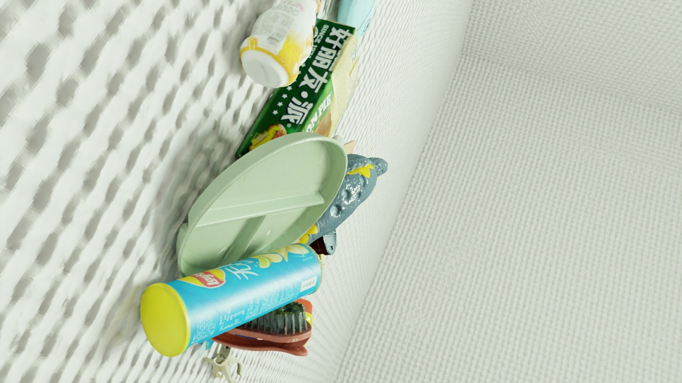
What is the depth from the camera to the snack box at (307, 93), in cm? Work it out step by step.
Edge pixels: (322, 19), (238, 158)
Physical size across the view ≈ 21.7 cm
Size in the image = √((322 − 238)² + (158 − 19)²) = 162 px
Focal length ≈ 490 px
Depth = focal length × physical size ÷ size in the image = 490 × 21.7 ÷ 162 = 65.6 cm
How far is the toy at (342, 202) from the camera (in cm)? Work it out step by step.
Edge pixels: (361, 155), (310, 244)
Physical size across the view ≈ 17.3 cm
Size in the image = √((361 − 310)² + (244 − 155)²) = 103 px
Depth = focal length × physical size ÷ size in the image = 490 × 17.3 ÷ 103 = 82.3 cm
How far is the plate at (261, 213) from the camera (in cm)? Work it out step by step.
Edge pixels: (178, 230), (344, 174)
Physical size across the view ≈ 19.9 cm
Size in the image = √((344 − 178)² + (230 − 174)²) = 175 px
Depth = focal length × physical size ÷ size in the image = 490 × 19.9 ÷ 175 = 55.7 cm
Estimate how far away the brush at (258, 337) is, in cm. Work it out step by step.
Edge pixels: (212, 339), (307, 350)
Physical size across the view ≈ 12.1 cm
Size in the image = √((307 − 212)² + (350 − 339)²) = 96 px
Depth = focal length × physical size ÷ size in the image = 490 × 12.1 ÷ 96 = 61.8 cm
